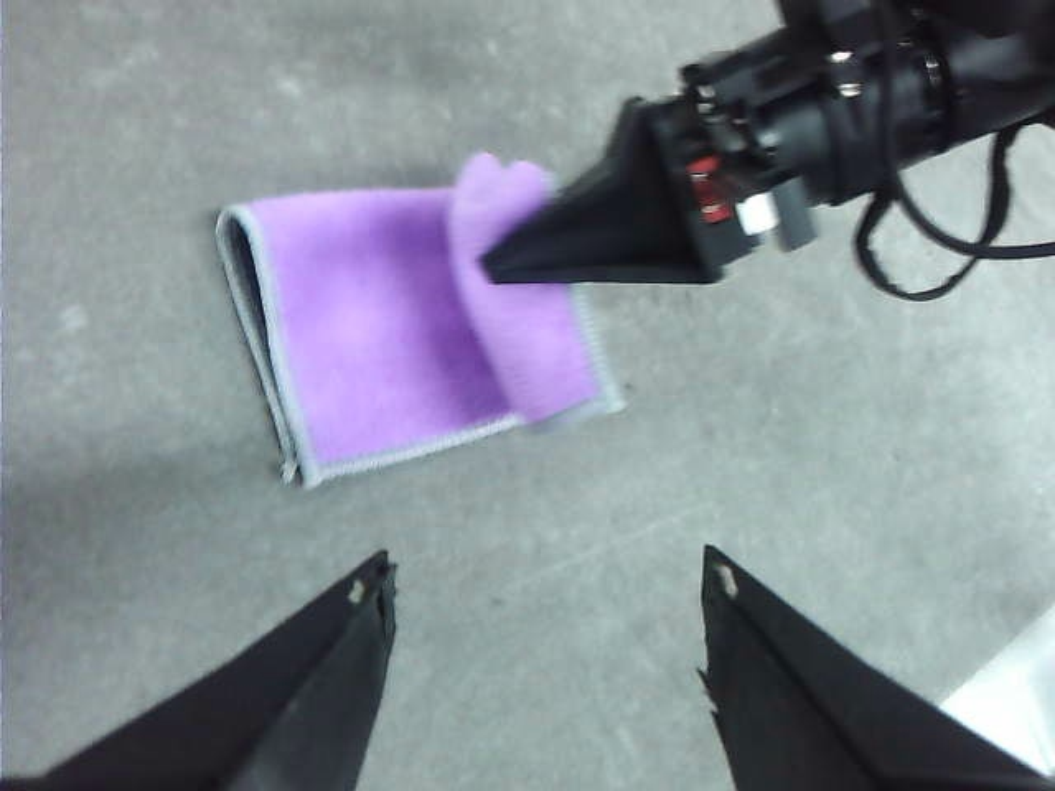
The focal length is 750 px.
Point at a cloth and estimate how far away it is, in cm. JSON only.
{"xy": [371, 338], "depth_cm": 30.7}
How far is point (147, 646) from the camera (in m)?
0.246
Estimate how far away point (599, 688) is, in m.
0.318
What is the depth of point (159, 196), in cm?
29.6
